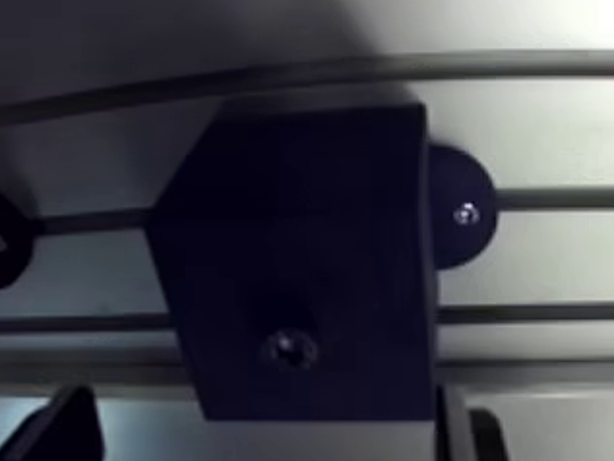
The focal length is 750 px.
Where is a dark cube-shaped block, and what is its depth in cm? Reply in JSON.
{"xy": [287, 229], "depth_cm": 19.1}
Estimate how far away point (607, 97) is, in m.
0.229
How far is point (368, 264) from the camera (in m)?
0.194
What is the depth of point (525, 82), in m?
0.229
